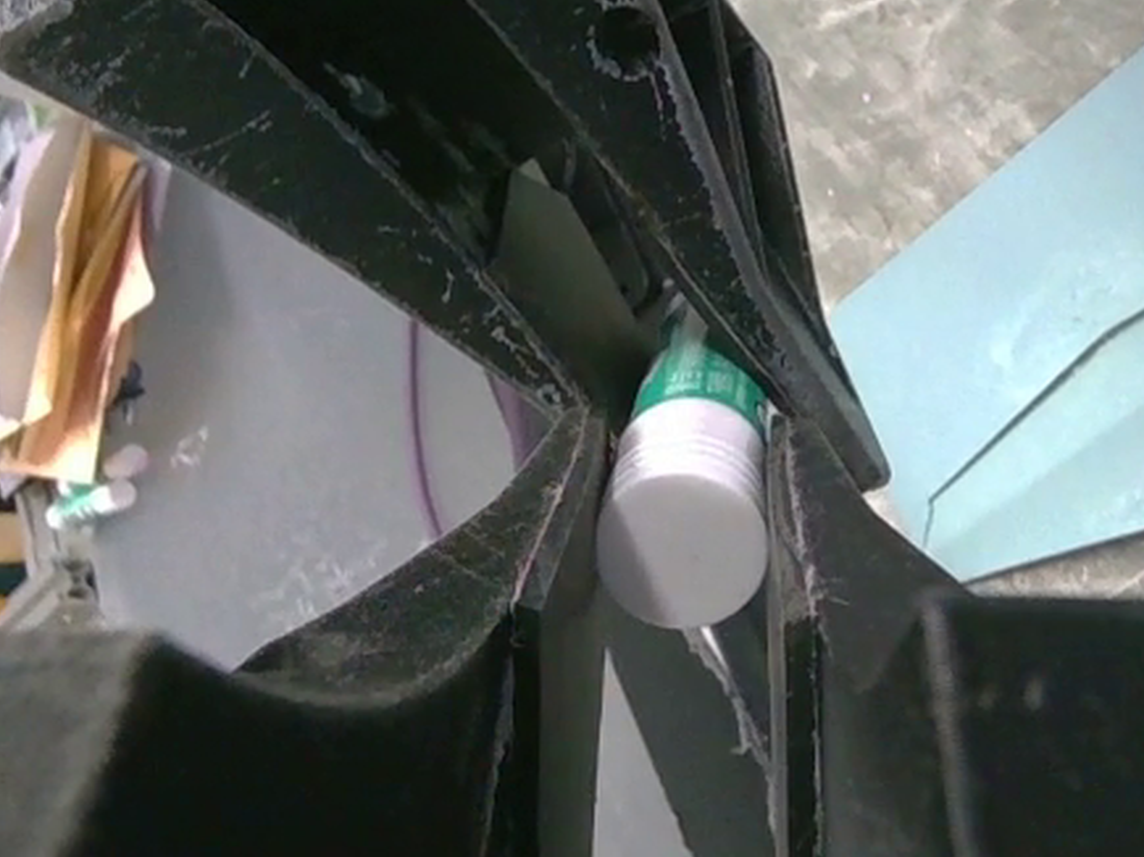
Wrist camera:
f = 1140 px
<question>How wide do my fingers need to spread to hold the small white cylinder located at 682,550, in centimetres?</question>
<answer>1.7</answer>
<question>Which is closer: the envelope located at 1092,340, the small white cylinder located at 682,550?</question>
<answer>small white cylinder</answer>
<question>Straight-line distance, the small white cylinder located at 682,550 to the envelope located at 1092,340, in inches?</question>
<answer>13.1</answer>
